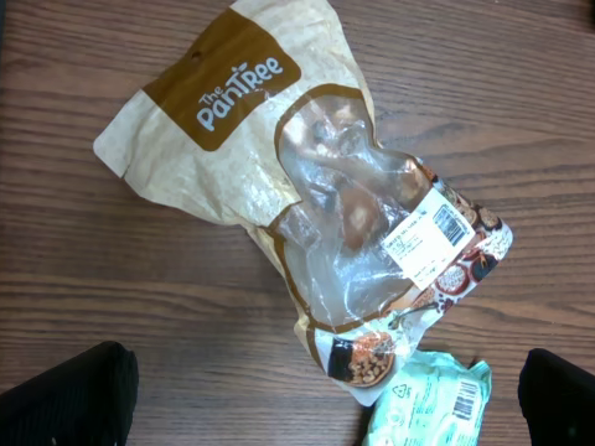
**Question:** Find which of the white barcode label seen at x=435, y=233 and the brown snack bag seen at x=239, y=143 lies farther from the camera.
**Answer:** I'd go with the white barcode label.

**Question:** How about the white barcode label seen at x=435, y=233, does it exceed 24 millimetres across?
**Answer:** yes

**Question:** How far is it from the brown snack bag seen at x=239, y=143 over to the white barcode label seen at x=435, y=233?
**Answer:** Around 120 millimetres, point to point.

